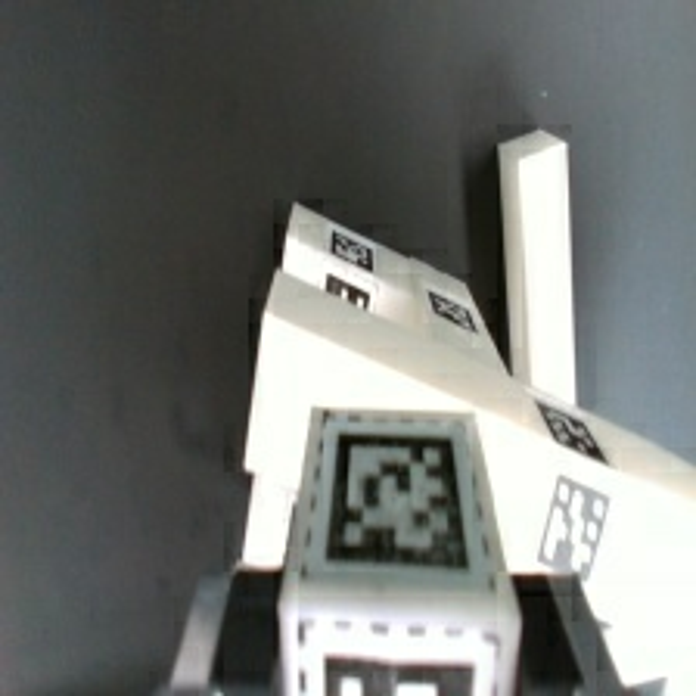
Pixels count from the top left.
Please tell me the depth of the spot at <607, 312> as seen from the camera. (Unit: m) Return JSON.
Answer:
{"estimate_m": 0.256}
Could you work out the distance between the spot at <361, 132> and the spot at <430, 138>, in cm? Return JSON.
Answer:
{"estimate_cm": 3.3}
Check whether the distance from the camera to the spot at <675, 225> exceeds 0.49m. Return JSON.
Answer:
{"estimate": false}
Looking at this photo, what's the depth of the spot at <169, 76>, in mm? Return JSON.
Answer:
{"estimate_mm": 231}
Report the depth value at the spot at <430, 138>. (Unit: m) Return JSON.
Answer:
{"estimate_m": 0.238}
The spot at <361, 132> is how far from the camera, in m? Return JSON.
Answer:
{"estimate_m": 0.237}
